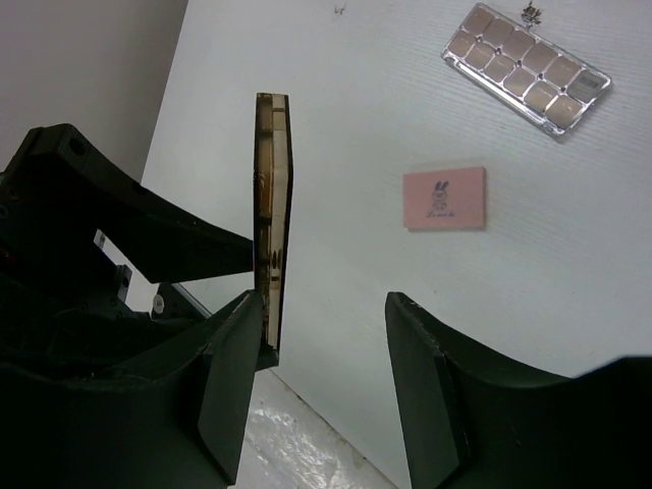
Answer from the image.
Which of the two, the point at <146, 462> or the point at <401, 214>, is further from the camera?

The point at <401, 214>

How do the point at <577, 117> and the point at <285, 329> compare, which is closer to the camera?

The point at <577, 117>

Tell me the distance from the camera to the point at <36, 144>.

Roughly 0.168 metres

